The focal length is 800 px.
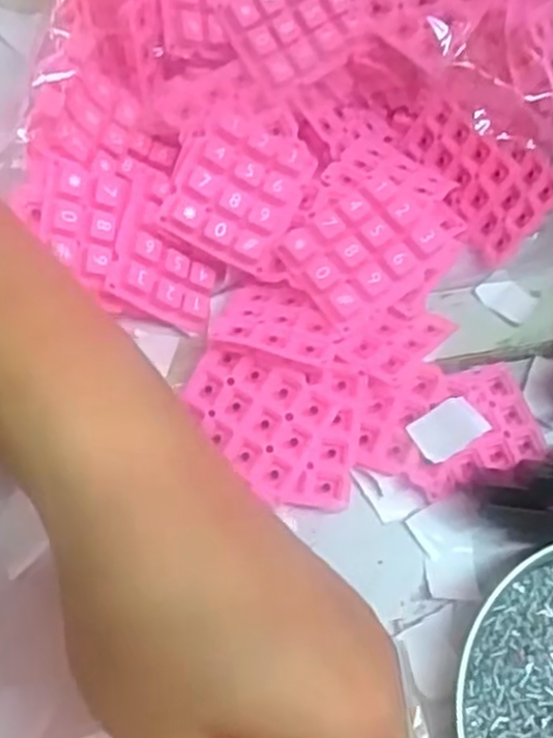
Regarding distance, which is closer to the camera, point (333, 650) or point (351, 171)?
point (333, 650)

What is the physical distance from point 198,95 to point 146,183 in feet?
0.155

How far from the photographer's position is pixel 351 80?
0.377 metres

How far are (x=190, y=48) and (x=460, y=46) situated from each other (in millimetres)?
121

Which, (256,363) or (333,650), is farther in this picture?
(256,363)

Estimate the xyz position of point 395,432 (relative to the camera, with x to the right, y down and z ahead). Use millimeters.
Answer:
(50, 27, 331)

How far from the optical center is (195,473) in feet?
0.621

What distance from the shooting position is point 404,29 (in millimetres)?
352

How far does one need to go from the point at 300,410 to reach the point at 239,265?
6.8cm

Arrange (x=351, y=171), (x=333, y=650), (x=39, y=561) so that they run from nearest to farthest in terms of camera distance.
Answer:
(x=333, y=650) → (x=39, y=561) → (x=351, y=171)

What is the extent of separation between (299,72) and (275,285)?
0.096 meters

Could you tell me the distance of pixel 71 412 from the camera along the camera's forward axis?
0.185m

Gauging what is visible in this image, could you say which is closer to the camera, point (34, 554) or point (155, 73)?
point (34, 554)

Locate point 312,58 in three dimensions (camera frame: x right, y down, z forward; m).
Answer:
(0.016, -0.137, 0.358)

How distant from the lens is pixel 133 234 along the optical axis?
1.093 ft

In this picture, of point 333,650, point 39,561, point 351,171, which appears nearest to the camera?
point 333,650

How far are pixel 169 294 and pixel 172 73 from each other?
10.4cm

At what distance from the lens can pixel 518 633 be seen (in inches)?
11.64

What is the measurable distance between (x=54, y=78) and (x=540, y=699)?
29.6 centimetres

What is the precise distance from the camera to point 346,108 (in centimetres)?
38.9

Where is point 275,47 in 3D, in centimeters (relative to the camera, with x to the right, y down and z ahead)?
(0.0, -14.2, 35.7)

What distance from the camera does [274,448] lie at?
320 millimetres

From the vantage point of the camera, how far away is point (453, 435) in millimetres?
321
